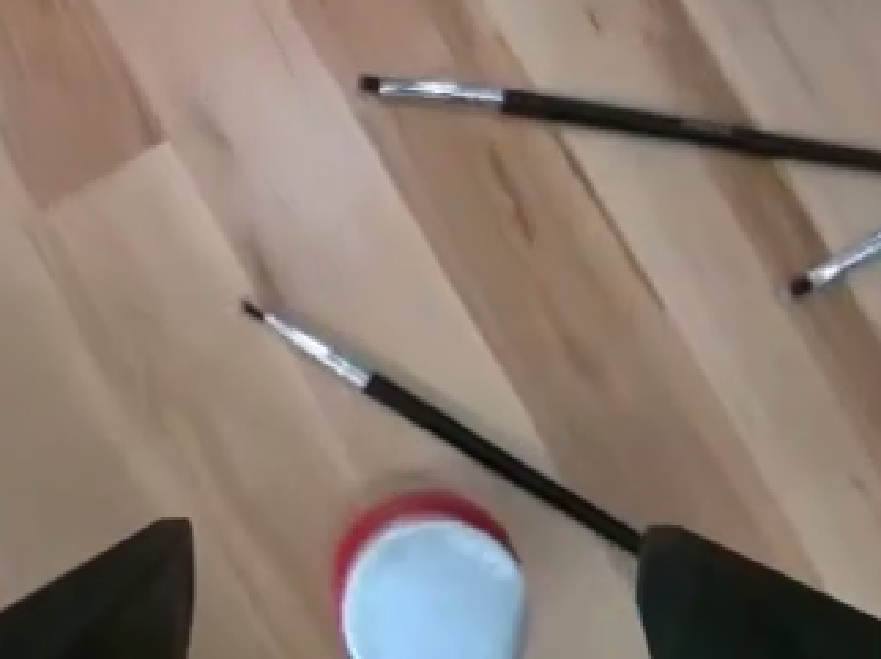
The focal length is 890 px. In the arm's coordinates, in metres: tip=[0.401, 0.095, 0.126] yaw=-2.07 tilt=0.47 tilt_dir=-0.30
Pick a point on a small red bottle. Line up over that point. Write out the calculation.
Small red bottle: pixel (428, 600)
Where the gripper would land: (425, 572)
Error right in the picture ~ 0.001 m
Error up in the picture ~ -0.004 m
Picture right, in the arm's axes = (cos(yaw), sin(yaw)) = (cos(-2.07), sin(-2.07)) = (-0.479, -0.878)
Picture up, in the arm's axes = (-sin(yaw), cos(yaw)) = (0.878, -0.479)
Move = error right * picture right + error up * picture up = 0.001 * (-0.479, -0.878) + (-0.004) * (0.878, -0.479) = (-0.004, 0.001) m
New position = tip + move = (0.401, 0.095) + (-0.004, 0.001) = (0.397, 0.096) m
Distance to move = sqrt((-0.004)**2 + 0.001**2) = 0.004 m
Lined up before moving (within 0.02 m)? 0.004 < 0.02, so yes
